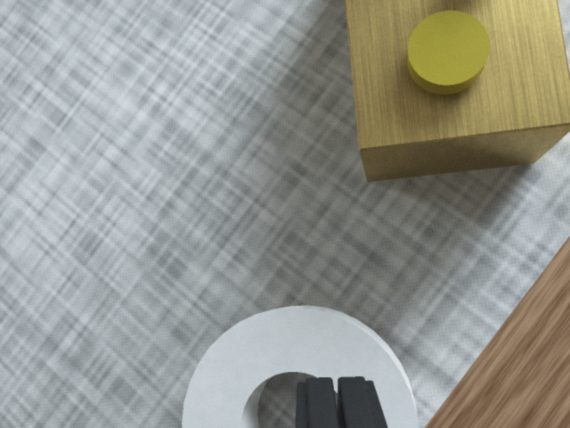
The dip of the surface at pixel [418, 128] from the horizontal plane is 0 deg.
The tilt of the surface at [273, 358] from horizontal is 0 deg.
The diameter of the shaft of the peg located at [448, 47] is 0.02 m.
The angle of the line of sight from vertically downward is 14 deg.
